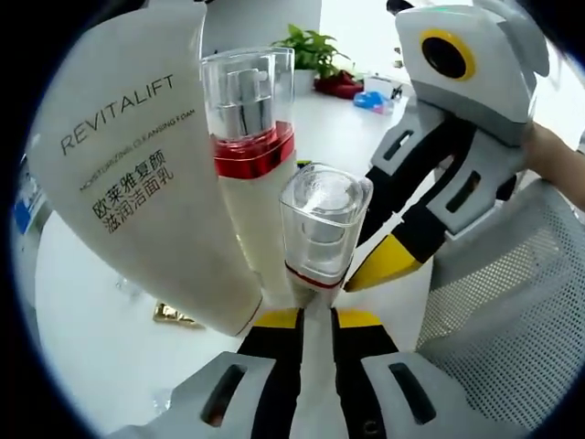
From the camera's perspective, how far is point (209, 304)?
0.07 meters

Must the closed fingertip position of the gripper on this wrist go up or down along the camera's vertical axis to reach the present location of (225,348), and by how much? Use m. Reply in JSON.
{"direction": "down", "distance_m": 0.047}

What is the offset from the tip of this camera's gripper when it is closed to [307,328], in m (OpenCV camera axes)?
(0.000, 0.031, 0.014)

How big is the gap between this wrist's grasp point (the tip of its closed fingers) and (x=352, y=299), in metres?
0.05

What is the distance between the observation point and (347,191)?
6.9 cm

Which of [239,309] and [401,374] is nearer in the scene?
[401,374]

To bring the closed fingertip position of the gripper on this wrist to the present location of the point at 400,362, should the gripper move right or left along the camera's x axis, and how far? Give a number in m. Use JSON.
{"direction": "right", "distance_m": 0.034}

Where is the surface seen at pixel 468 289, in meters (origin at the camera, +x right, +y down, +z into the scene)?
(0.156, 0.063, 0.138)

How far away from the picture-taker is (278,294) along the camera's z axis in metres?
0.15

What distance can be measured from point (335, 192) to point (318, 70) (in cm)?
92.8

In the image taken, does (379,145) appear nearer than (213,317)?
No

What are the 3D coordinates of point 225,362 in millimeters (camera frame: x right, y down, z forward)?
(-31, 50, 53)

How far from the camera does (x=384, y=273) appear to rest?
9.3cm

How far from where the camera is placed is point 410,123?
98mm

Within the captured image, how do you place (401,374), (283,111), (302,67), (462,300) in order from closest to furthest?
(401,374), (283,111), (462,300), (302,67)

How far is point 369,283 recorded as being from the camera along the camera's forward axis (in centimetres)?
9.9

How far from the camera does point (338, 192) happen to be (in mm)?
69

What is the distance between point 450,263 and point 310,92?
926 mm

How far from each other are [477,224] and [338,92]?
2.821 feet

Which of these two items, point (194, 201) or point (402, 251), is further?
point (402, 251)

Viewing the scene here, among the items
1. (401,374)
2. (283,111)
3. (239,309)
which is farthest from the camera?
(239,309)

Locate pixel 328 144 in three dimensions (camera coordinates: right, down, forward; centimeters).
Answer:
(3.4, -15.9, 35.5)

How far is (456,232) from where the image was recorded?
7.2 centimetres

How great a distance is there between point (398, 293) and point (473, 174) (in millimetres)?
129

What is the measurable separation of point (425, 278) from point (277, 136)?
188mm

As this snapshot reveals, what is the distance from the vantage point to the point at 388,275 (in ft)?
0.30
